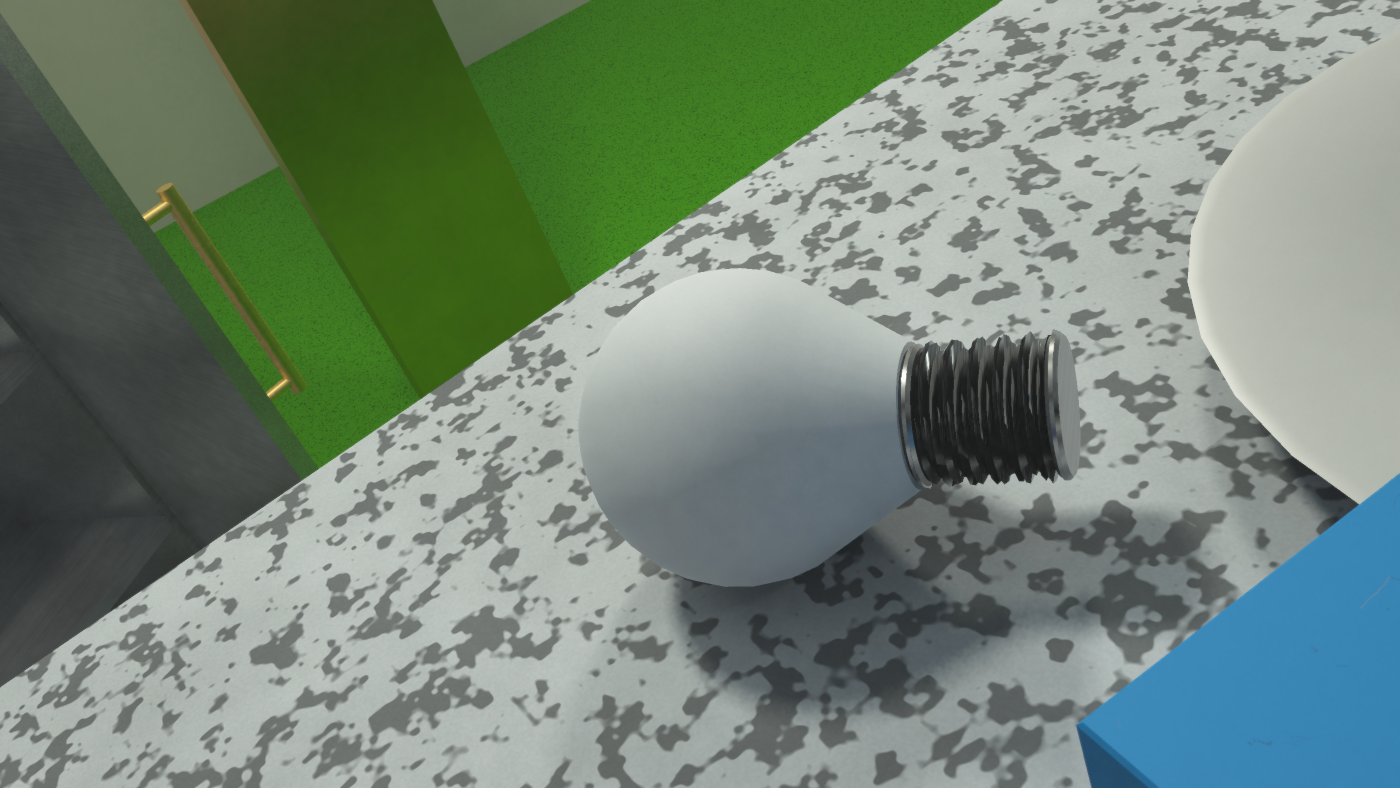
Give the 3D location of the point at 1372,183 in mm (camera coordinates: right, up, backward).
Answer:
(137, 43, -255)

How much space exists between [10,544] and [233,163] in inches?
55.19

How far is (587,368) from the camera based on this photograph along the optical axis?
320 mm

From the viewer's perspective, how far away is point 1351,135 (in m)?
0.266

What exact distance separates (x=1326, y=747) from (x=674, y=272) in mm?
244

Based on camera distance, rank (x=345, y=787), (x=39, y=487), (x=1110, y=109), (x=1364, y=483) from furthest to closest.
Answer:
(x=39, y=487) → (x=1110, y=109) → (x=345, y=787) → (x=1364, y=483)

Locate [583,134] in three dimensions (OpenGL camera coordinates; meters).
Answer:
(-0.204, 0.454, -2.192)

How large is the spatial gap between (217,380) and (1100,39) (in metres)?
0.633

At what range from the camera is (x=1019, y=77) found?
362mm

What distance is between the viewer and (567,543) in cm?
27.0

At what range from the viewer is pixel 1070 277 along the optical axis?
283 millimetres

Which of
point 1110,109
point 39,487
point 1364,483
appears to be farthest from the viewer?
point 39,487

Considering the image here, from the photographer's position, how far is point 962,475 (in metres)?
0.215

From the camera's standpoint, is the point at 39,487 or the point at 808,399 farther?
the point at 39,487

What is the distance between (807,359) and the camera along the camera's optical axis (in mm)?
208

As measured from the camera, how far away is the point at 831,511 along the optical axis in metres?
0.211

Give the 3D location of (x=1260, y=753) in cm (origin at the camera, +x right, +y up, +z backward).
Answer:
(5.3, -3.4, -11.8)

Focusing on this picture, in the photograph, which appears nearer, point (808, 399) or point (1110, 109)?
point (808, 399)

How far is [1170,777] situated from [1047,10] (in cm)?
31.8

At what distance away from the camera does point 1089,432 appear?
24.4 cm

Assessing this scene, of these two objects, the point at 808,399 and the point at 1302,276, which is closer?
the point at 808,399

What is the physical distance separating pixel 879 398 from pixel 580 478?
99 millimetres
